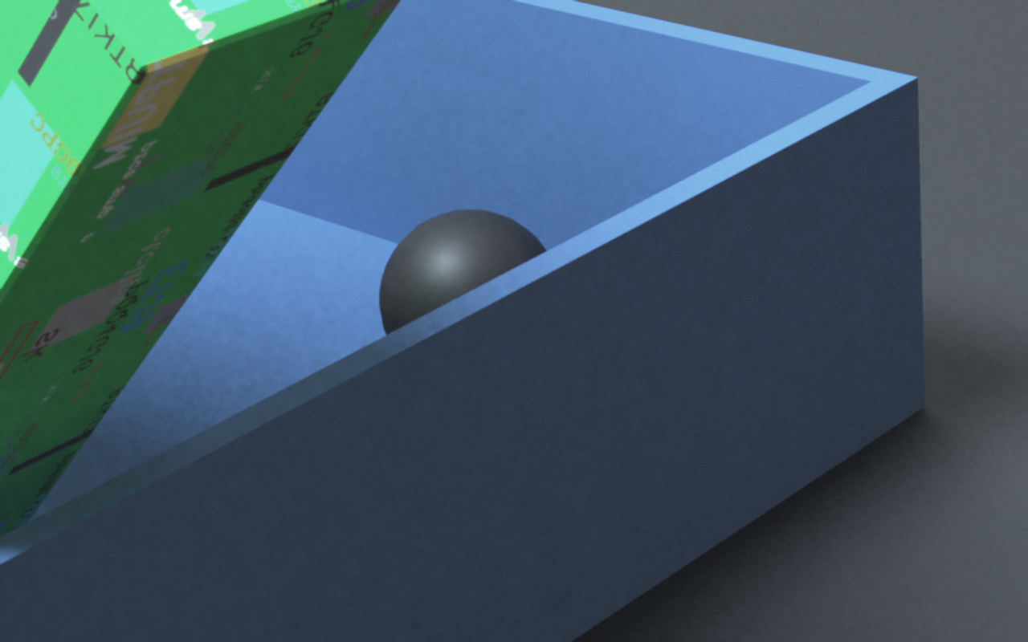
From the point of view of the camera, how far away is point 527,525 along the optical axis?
48.2 cm

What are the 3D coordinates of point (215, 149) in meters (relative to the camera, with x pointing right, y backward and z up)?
(-0.041, -0.368, 0.024)

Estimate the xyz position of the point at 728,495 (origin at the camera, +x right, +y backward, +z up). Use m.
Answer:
(0.042, -0.526, -0.034)

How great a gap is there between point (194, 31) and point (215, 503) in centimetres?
11.0

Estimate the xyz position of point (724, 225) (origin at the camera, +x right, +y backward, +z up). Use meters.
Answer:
(0.040, -0.503, 0.018)

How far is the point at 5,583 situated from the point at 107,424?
0.20 m

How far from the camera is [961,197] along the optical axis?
66.9cm

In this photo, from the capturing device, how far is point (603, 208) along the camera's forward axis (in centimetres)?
60.8

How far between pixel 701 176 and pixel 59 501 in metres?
0.16

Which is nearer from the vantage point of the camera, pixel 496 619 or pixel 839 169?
pixel 496 619

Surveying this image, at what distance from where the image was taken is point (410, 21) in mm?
630

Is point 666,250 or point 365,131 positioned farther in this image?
point 365,131

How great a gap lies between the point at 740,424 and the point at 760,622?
4.2 centimetres

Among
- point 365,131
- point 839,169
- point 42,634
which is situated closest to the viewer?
point 42,634

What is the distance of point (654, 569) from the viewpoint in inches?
20.23

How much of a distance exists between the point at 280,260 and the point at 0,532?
216mm

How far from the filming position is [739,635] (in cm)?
49.8

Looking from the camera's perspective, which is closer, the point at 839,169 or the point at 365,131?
the point at 839,169

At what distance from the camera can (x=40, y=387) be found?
1.321ft

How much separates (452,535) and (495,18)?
0.18m

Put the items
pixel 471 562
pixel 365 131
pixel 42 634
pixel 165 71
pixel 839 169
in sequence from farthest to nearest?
pixel 365 131
pixel 839 169
pixel 471 562
pixel 42 634
pixel 165 71

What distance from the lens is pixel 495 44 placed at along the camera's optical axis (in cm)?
61.2

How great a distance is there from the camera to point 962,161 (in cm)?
68.9
